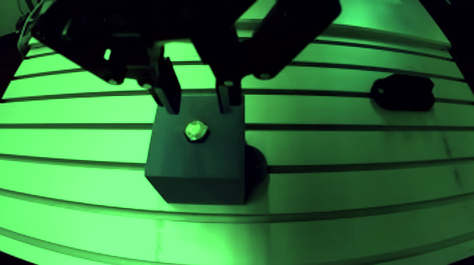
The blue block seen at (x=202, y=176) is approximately 3 inches in width.
